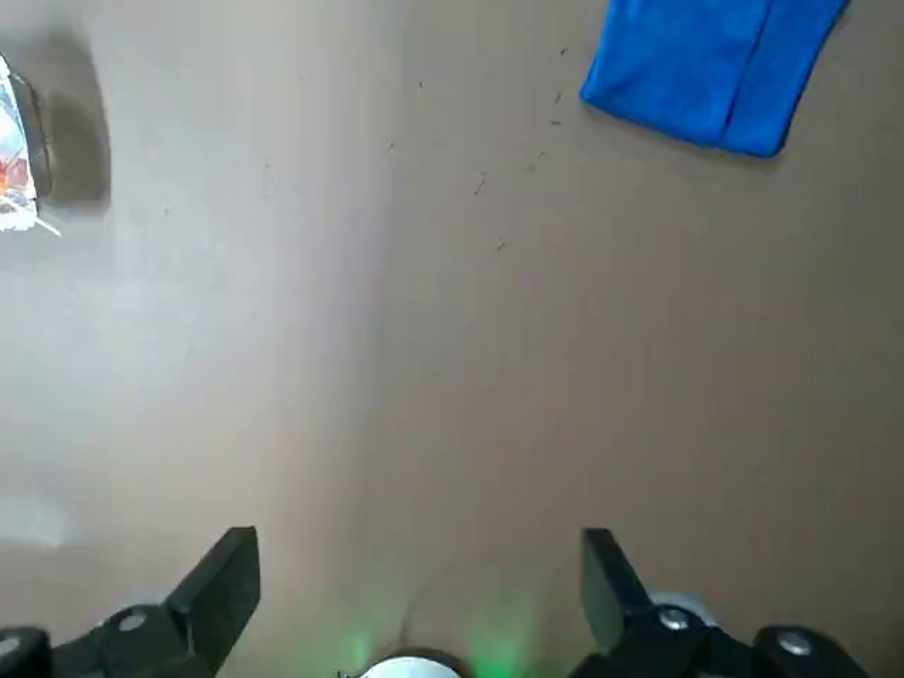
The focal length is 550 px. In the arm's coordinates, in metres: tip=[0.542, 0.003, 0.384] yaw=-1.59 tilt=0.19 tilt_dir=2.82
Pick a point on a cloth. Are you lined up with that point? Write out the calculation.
Cloth: pixel (704, 71)
Going straight down, the gripper lands at: (468, 282)
Error right in the image ≈ 0.192 m
Error up in the image ≈ 0.176 m
Image right, in the arm's axes = (cos(yaw), sin(yaw)) = (cos(-1.59), sin(-1.59)) = (-0.019, -1.000)
Image up, in the arm's axes = (-sin(yaw), cos(yaw)) = (1.000, -0.019)
Move = error right × image right + error up × image up = 0.192 × (-0.019, -1.000) + 0.176 × (1.000, -0.019) = (0.172, -0.195) m
Target = tip + move = (0.542, 0.003) + (0.172, -0.195) = (0.714, -0.192) m
Distance to move = √(0.172² + (-0.195)²) = 0.260 m
Lined up (within 0.02 m)? 0.260 ≥ 0.02, so no
